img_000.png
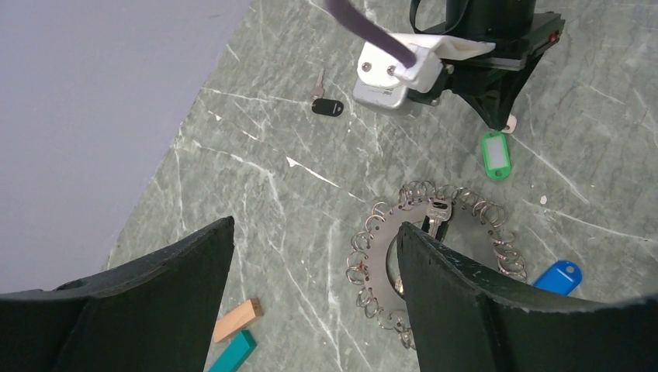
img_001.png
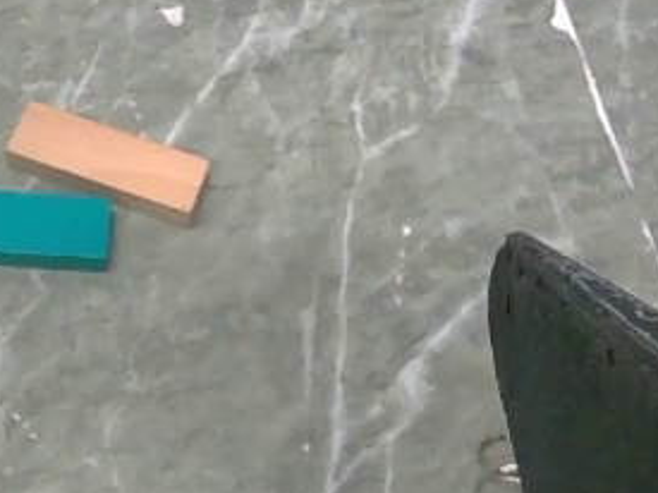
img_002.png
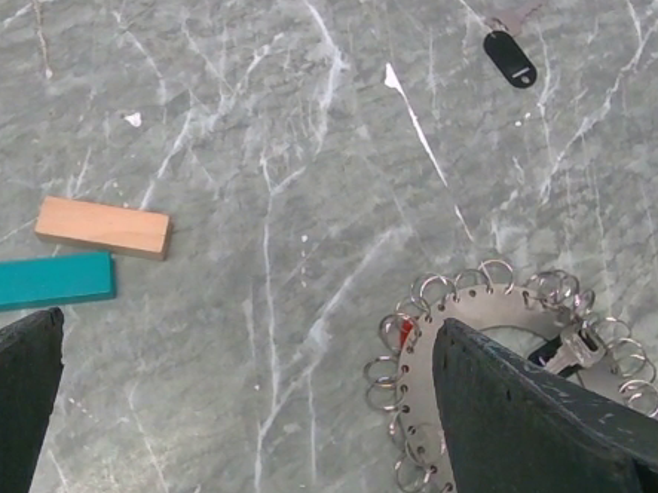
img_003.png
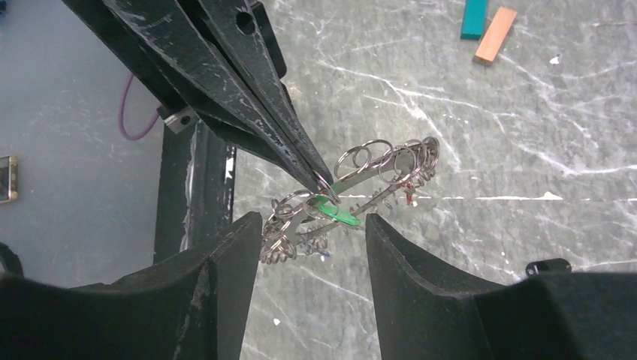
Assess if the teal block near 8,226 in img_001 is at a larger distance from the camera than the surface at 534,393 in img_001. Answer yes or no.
yes

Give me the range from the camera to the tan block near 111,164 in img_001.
38.8 cm

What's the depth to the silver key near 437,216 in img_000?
33.5 cm

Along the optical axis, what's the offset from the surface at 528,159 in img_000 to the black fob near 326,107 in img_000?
13.6 cm

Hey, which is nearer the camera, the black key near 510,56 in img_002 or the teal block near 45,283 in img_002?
the teal block

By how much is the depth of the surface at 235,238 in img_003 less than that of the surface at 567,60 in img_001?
36.2 cm

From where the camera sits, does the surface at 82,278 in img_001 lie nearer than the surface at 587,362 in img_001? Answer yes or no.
no

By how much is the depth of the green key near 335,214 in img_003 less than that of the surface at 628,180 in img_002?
28.0 cm

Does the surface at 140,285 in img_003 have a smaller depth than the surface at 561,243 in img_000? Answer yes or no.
yes

